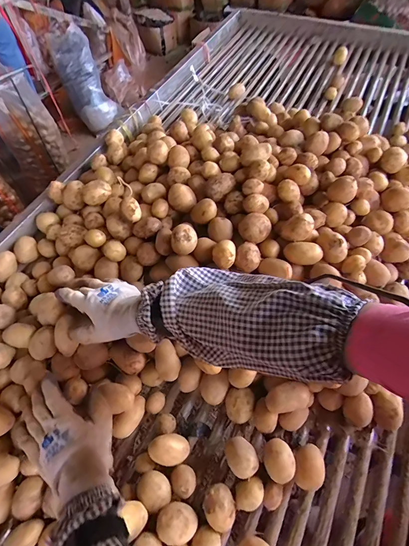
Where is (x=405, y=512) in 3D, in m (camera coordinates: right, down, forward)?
(0.280, 0.333, 0.409)

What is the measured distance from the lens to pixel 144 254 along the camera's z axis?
1.790 ft

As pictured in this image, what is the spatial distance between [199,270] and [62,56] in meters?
2.185

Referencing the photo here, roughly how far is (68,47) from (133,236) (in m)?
1.960

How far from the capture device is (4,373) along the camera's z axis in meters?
0.492

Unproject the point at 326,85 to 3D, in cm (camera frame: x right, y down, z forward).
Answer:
(36.7, -56.5, 89.2)

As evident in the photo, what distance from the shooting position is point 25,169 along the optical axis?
5.715ft

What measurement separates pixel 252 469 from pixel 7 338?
443 mm

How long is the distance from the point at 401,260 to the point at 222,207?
0.347 metres

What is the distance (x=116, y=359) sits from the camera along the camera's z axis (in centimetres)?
48.8

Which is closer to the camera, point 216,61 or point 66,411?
point 66,411

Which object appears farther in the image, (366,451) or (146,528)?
(366,451)

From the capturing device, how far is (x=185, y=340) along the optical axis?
1.234ft

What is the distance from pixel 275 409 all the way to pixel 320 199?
0.407m

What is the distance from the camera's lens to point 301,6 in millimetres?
2154

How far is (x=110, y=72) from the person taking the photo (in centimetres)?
204.1

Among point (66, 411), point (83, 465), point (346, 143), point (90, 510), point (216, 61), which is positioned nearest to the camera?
point (90, 510)

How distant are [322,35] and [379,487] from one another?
1.269m

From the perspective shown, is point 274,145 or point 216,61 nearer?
point 274,145

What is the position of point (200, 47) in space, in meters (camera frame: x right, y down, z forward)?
(-0.012, -0.738, 0.971)

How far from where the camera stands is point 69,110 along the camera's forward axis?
2.289 m

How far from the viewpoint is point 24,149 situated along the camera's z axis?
1616 mm

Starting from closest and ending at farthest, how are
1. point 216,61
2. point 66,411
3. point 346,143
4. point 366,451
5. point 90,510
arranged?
point 90,510
point 66,411
point 366,451
point 346,143
point 216,61
